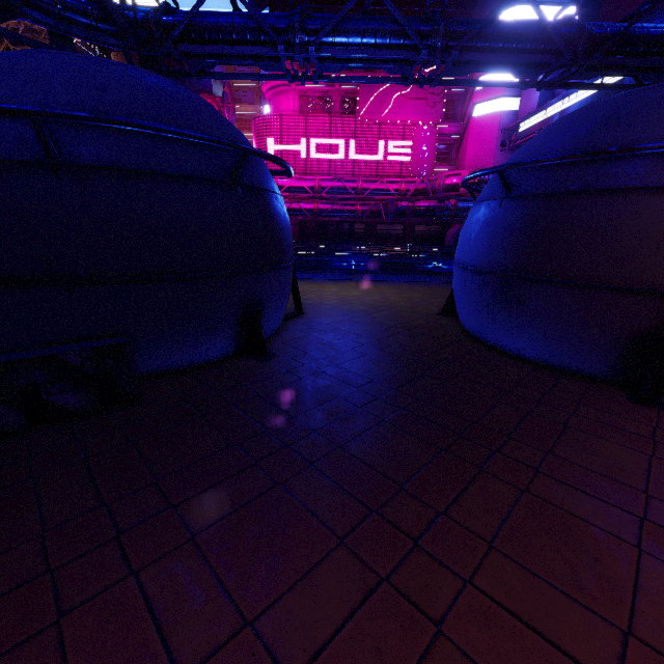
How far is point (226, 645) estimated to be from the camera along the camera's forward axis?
6.79 ft

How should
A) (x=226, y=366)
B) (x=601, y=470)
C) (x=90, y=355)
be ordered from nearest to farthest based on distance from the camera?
(x=601, y=470), (x=90, y=355), (x=226, y=366)

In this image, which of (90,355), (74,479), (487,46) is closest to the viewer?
(74,479)

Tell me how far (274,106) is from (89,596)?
48.3 m

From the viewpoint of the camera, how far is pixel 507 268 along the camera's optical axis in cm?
665

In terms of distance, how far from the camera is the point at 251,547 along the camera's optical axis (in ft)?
8.89

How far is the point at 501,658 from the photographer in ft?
6.72

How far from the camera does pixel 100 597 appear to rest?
2320 millimetres

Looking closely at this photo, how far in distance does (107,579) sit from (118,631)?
1.41 ft

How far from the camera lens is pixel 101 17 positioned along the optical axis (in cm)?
1116

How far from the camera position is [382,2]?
136 feet

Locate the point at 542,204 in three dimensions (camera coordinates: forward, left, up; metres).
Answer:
(6.13, -3.88, 2.35)

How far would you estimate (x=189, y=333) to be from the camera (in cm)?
569

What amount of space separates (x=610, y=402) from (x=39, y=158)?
8.97m

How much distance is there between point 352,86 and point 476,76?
13.5 metres

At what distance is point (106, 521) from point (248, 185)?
5.51 meters

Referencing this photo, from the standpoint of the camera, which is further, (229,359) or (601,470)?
(229,359)

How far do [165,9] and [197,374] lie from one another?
573 inches

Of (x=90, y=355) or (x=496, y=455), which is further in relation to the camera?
(x=90, y=355)

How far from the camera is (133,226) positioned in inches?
188

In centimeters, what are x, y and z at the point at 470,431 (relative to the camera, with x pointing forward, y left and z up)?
(438, -183, -131)

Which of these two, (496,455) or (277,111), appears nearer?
(496,455)

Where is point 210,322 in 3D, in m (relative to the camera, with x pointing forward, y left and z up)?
(5.85, 2.15, 0.17)
